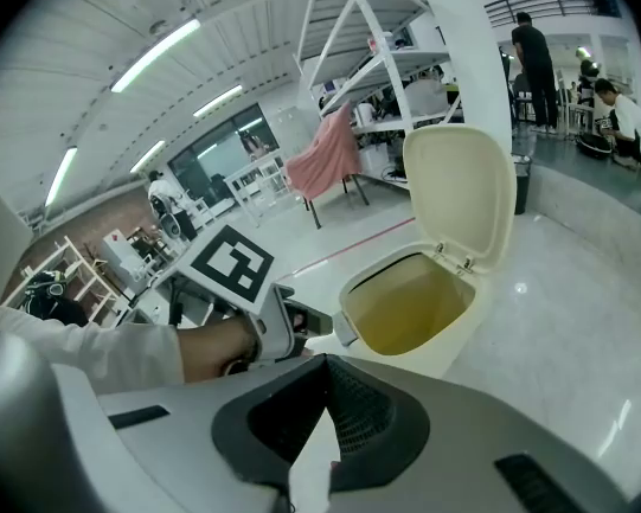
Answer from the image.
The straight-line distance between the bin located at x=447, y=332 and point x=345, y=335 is 15.3 cm.
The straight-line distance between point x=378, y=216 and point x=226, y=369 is 134.0 cm.
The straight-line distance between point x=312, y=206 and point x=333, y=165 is 38.2 cm.
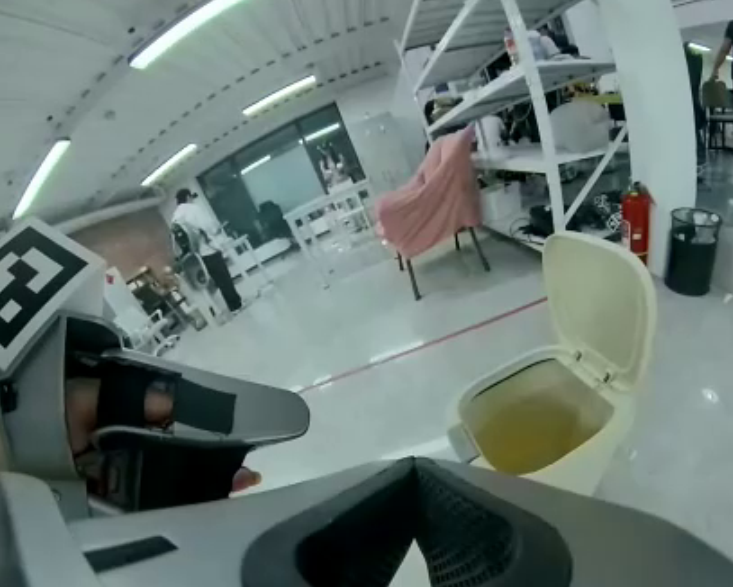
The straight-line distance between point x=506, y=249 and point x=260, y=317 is 230.8 cm.
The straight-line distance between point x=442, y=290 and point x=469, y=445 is 131.7 cm.
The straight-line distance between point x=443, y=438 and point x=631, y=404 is 59.0 cm.
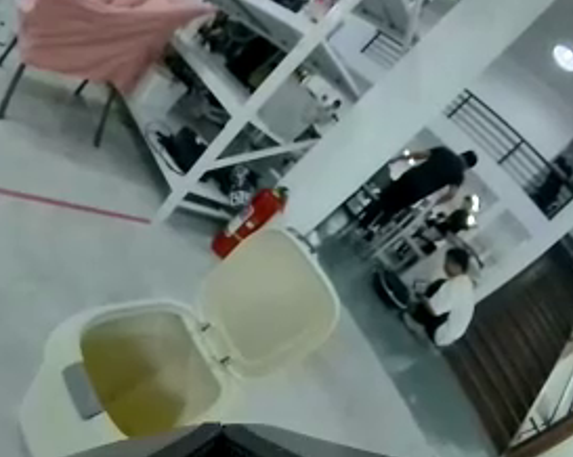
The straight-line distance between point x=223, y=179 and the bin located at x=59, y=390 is 149.5 cm.
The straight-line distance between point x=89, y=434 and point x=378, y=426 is 138.9 cm.
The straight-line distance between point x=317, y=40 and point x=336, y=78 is 52.7 cm.
